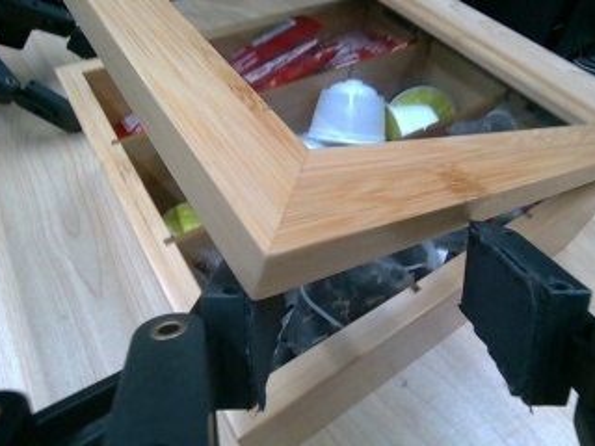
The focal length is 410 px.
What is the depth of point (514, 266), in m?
0.078
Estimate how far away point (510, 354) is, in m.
0.078
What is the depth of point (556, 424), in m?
0.198
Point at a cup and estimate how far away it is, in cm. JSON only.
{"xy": [346, 123], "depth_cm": 22.5}
